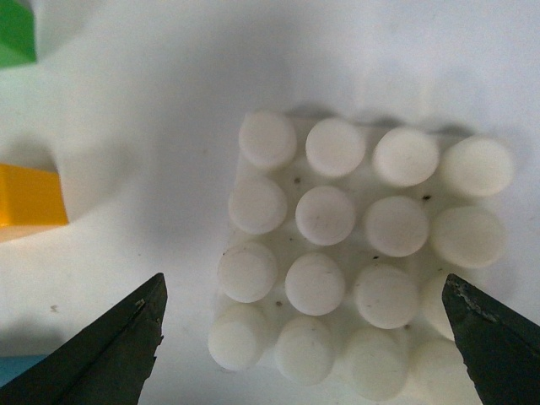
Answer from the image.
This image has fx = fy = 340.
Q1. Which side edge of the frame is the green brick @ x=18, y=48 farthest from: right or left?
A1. Right

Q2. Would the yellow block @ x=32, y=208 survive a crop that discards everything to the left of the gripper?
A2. No

